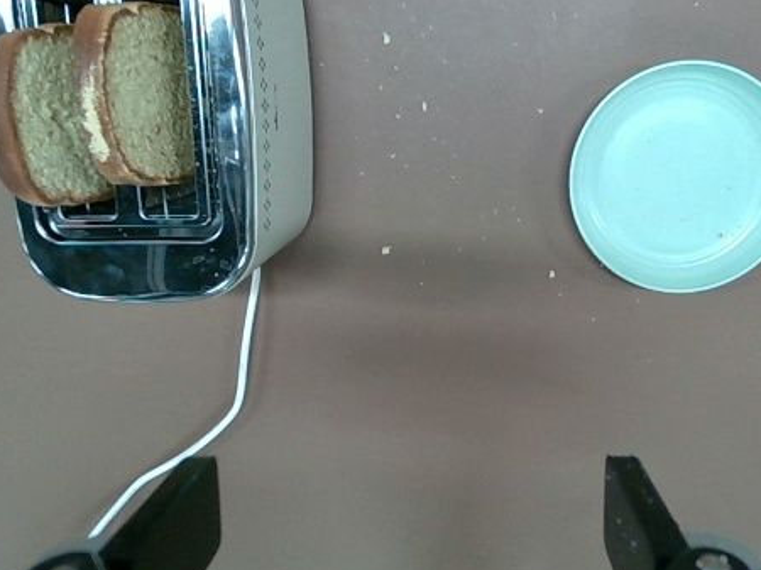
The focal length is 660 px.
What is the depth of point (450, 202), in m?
0.582
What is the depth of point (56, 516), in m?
0.649
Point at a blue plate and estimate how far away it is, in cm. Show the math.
Pixel: (689, 154)
Opposite edges: (686, 61), (686, 291)
Size in the image = 291 - 61 = 230 px
Actual size ≈ 19.7 cm
Depth = focal length * actual size / size in the image = 660 * 19.7 / 230 = 56.5 cm
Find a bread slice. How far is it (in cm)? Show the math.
Pixel: (41, 159)
Opposite edges: (15, 30), (60, 204)
Size in the image = sqrt((60 - 15)^2 + (204 - 30)^2) = 180 px
Actual size ≈ 9.8 cm
Depth = focal length * actual size / size in the image = 660 * 9.8 / 180 = 35.9 cm
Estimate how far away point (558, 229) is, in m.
0.584
